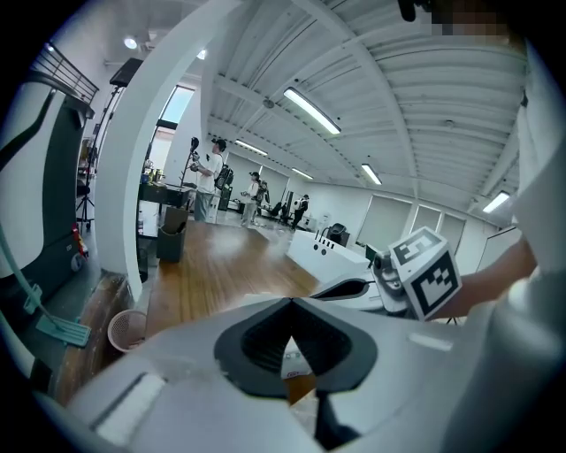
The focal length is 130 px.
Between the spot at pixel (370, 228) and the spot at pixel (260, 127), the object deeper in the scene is the spot at pixel (370, 228).
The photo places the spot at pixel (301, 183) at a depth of 512 centimetres.
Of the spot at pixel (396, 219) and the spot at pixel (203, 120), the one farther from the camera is the spot at pixel (396, 219).
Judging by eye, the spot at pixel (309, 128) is 252 centimetres from the camera.
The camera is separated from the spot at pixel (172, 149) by 360 centimetres.
